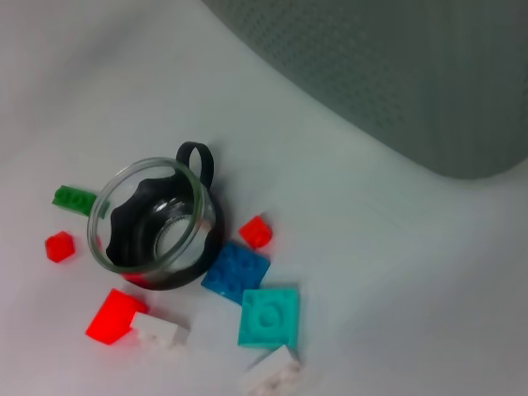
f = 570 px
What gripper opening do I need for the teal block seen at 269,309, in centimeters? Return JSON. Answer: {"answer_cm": 3.3}
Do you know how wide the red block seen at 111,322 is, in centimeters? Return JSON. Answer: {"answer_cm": 2.1}
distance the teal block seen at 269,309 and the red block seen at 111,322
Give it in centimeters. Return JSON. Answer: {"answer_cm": 10.2}
